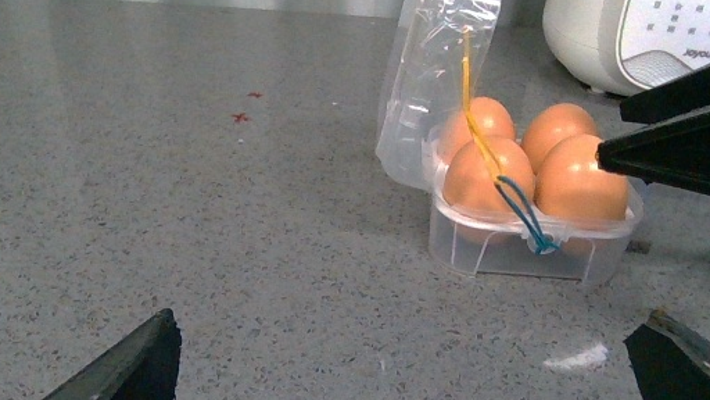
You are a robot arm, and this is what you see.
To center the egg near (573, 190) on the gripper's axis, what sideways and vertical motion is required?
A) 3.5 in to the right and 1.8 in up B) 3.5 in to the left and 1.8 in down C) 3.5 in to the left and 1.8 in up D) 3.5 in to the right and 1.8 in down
D)
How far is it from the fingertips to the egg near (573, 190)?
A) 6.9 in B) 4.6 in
A)
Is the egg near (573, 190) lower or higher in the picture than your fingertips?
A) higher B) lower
A)
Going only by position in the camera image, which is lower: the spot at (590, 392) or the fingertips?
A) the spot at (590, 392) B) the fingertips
A)
